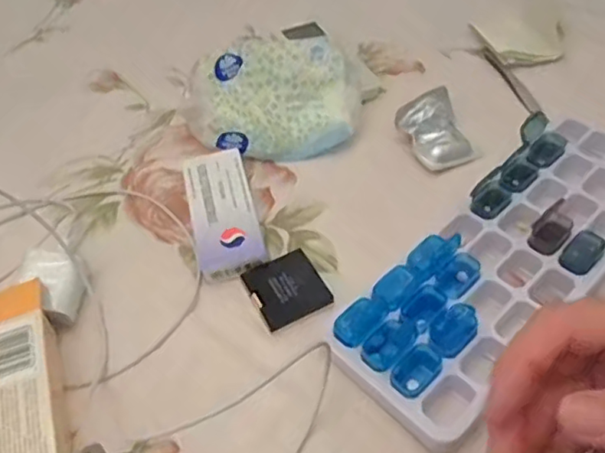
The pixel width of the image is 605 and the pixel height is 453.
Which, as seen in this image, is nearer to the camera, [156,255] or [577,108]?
[156,255]

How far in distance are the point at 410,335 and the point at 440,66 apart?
0.301 meters

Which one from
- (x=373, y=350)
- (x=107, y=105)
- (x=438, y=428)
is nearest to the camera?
(x=438, y=428)

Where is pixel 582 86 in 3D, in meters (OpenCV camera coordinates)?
(0.253, -0.127, 0.534)

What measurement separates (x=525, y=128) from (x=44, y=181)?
38.3 centimetres

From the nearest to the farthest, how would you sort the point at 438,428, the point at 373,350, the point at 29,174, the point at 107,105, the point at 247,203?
1. the point at 438,428
2. the point at 373,350
3. the point at 247,203
4. the point at 29,174
5. the point at 107,105

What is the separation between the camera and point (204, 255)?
0.409 meters

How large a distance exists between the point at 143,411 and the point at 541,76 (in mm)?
439

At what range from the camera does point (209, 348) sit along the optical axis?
378 mm

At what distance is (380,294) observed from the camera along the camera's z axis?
0.368 metres

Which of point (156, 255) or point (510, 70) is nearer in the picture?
point (156, 255)

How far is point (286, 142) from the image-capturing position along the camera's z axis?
0.482 meters

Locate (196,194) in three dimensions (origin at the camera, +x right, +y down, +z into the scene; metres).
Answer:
(-0.079, -0.024, 0.441)

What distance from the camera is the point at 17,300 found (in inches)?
14.60

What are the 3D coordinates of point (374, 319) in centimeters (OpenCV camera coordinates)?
(4.4, 5.7, 36.0)

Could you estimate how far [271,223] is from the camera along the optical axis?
1.440ft

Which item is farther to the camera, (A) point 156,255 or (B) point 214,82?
(B) point 214,82

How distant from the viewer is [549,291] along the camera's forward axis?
1.268 ft

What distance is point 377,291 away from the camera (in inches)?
14.56

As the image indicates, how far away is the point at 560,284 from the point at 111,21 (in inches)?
21.12

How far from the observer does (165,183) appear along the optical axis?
1.555ft

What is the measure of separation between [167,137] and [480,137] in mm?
264

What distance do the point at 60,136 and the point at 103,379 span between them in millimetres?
253
